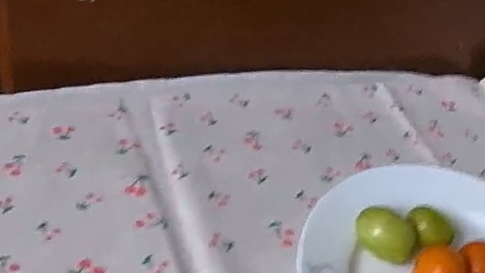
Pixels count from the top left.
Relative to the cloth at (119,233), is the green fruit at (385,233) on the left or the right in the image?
right
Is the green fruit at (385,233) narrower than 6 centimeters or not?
Yes.
